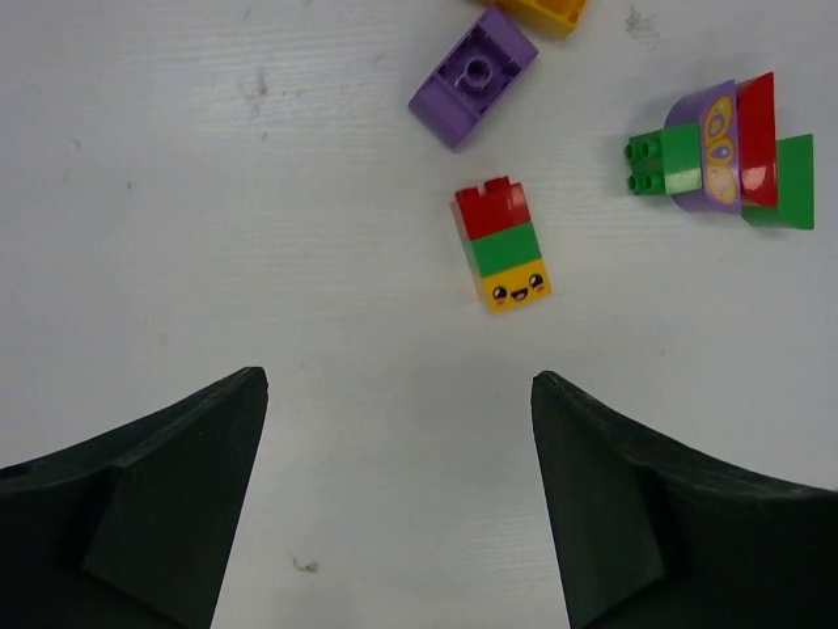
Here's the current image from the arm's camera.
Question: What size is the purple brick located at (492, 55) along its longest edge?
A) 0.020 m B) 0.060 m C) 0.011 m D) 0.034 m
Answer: B) 0.060 m

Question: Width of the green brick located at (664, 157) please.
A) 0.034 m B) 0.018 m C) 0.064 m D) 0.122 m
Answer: A) 0.034 m

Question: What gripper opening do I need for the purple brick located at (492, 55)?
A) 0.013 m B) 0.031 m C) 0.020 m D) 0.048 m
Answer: B) 0.031 m

